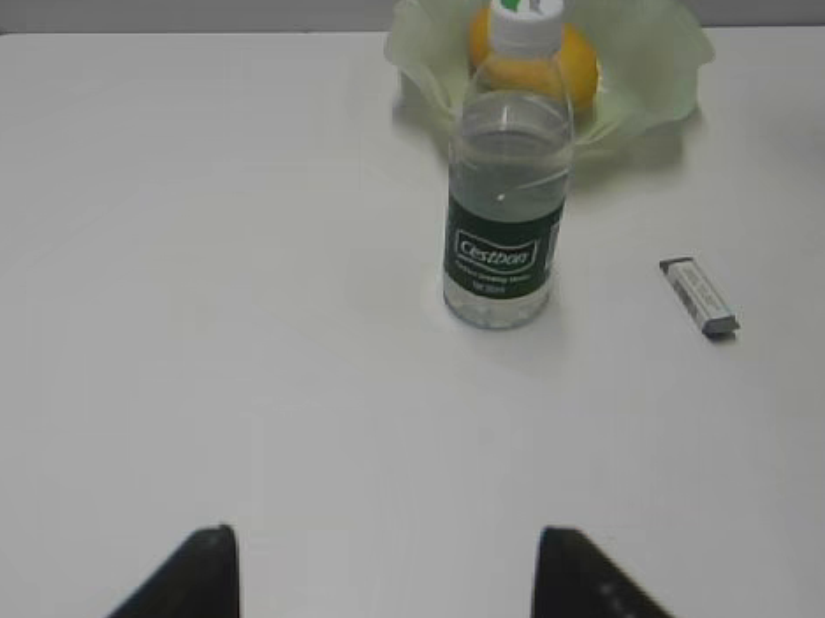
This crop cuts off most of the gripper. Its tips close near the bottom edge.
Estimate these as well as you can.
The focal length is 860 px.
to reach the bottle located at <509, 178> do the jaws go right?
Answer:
yes
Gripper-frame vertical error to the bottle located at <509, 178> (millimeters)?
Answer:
up by 10 millimeters
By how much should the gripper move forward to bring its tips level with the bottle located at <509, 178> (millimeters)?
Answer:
approx. 306 millimeters
